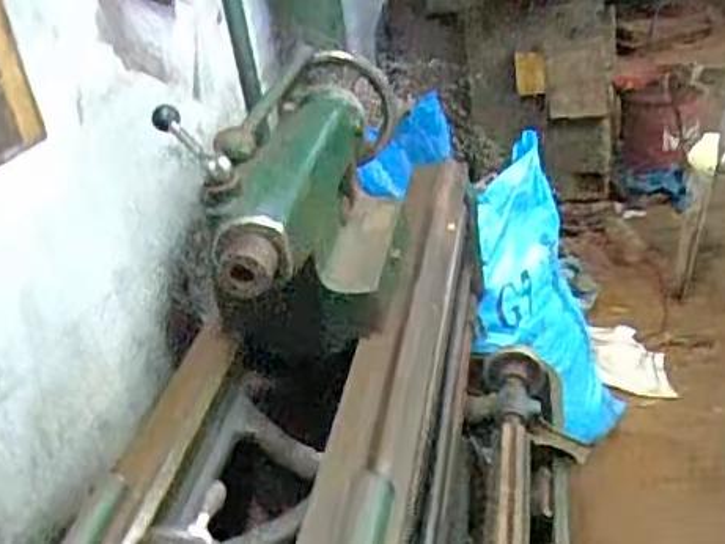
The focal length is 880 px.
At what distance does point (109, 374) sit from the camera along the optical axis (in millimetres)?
2185

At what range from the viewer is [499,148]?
8.649 feet

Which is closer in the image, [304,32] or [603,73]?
[304,32]

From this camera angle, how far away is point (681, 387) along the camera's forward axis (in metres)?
2.25

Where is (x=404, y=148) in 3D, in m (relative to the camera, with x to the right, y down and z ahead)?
(0.098, -0.285, 2.034)

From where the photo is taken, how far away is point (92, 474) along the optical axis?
2.08 m

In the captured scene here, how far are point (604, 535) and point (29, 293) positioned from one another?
4.403 feet

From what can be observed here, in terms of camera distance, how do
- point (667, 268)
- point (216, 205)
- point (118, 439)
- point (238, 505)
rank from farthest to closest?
point (667, 268)
point (118, 439)
point (238, 505)
point (216, 205)

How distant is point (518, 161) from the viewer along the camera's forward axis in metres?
1.69

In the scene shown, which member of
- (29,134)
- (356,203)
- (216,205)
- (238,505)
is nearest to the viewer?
(216,205)

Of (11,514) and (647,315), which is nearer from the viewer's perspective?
(11,514)

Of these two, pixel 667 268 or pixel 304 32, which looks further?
pixel 667 268

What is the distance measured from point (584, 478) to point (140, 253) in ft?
3.89

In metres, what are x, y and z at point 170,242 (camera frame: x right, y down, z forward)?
(-0.477, -0.072, 2.216)

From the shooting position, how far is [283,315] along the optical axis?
1.01 metres

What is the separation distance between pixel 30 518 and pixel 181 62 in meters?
1.24

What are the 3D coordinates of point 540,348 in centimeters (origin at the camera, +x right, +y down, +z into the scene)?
(37.3, 16.0, 183.6)

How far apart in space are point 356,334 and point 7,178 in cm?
108.3

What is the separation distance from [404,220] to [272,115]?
22.9 cm

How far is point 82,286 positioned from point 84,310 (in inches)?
2.55

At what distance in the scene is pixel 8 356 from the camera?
6.186 feet

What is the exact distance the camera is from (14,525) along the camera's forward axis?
6.161ft

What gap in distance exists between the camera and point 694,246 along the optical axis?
2721 mm
